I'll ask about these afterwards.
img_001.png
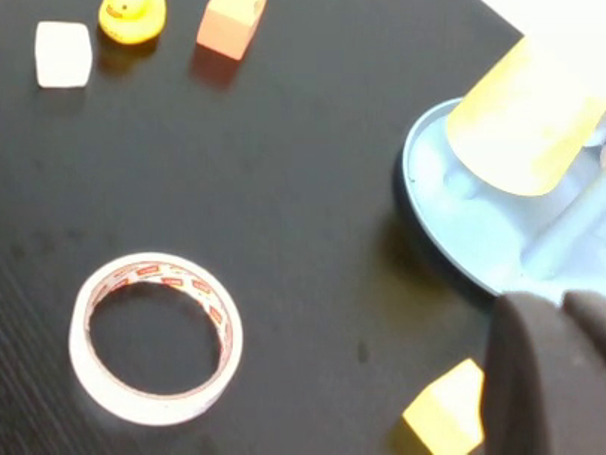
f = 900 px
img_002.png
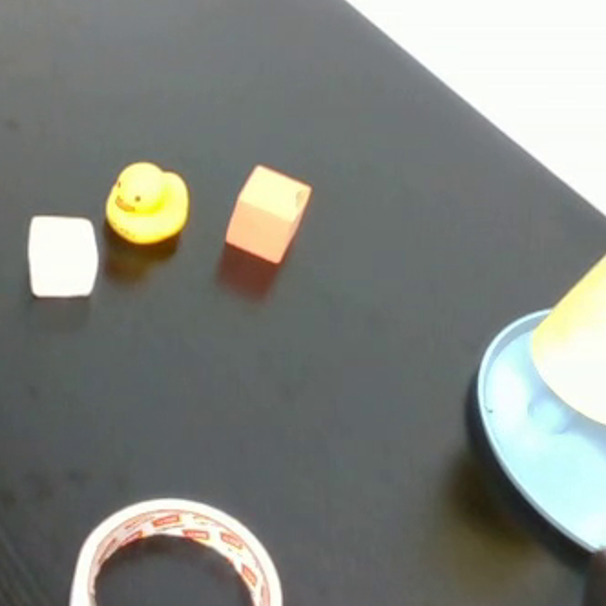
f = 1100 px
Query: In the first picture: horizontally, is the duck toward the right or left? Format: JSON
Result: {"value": "left"}
